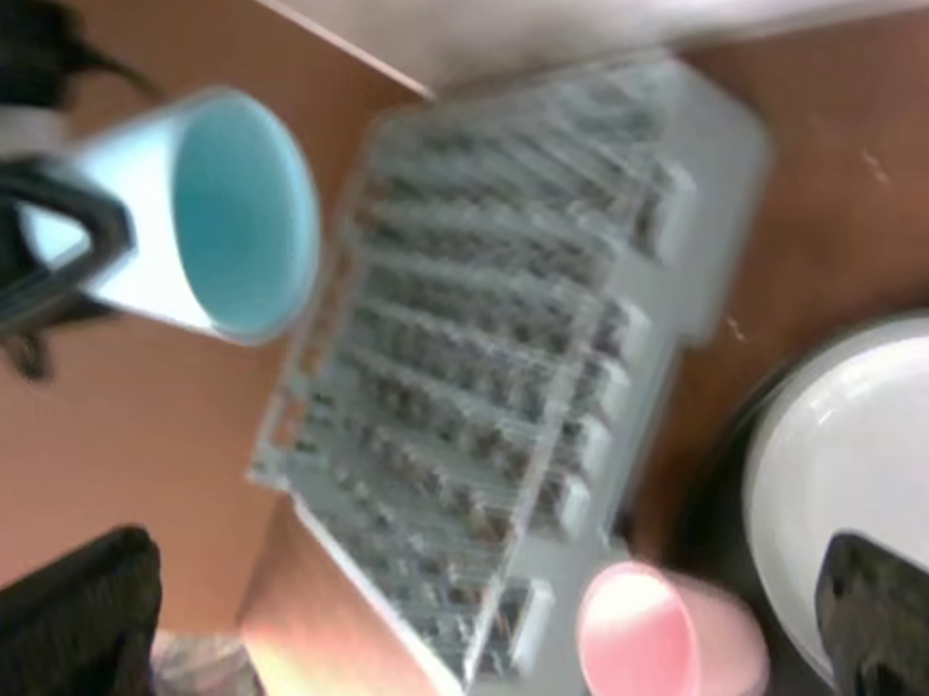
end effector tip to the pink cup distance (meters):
0.332
